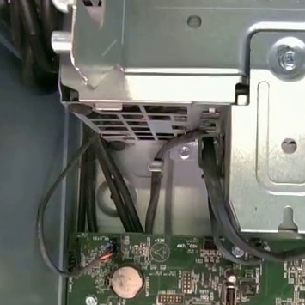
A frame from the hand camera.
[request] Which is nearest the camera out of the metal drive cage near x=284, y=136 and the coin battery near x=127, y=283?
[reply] metal drive cage
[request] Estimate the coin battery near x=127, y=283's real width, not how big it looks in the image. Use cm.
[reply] 2.1
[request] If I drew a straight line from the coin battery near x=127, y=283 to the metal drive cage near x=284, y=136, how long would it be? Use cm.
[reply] 13.4
